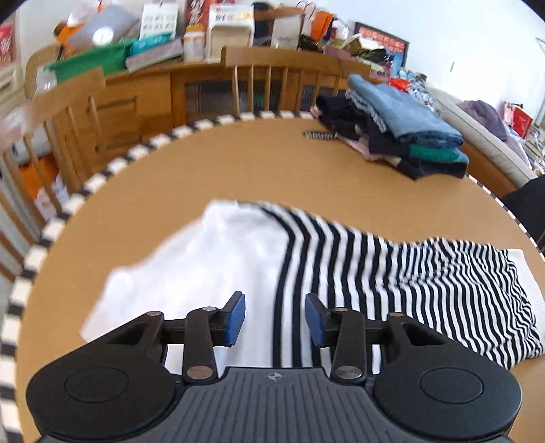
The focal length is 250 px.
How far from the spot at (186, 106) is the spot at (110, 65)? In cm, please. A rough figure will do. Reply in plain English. A straight line from the spot at (110, 65) to the spot at (186, 106) would be 28 centimetres long.
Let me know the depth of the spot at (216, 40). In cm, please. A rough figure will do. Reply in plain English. The spot at (216, 40) sits 55 centimetres from the camera.
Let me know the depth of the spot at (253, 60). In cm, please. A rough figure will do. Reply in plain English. The spot at (253, 60) has a depth from the camera of 60 centimetres.
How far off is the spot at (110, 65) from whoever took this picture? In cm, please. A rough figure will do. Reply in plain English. The distance from the camera to the spot at (110, 65) comes out to 45 centimetres.
